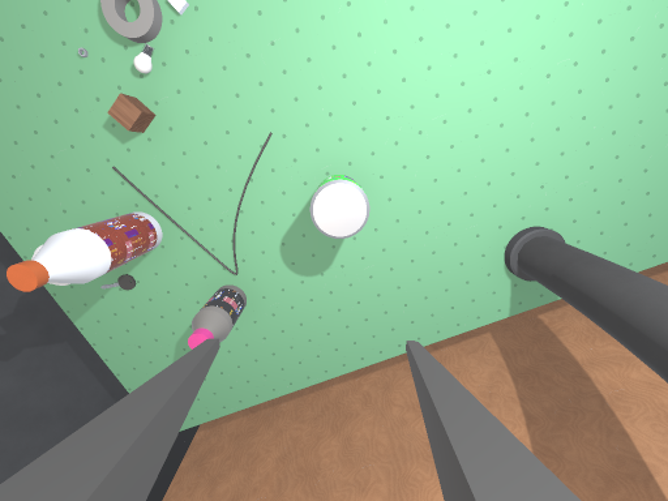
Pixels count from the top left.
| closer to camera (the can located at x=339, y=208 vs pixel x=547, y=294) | the can located at x=339, y=208 |
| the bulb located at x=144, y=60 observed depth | 39.0 cm |
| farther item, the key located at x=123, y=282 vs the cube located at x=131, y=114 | the key |
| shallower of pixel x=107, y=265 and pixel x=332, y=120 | pixel x=107, y=265 |
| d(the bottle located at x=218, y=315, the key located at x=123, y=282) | 21.5 cm |
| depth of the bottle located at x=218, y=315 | 42.5 cm |
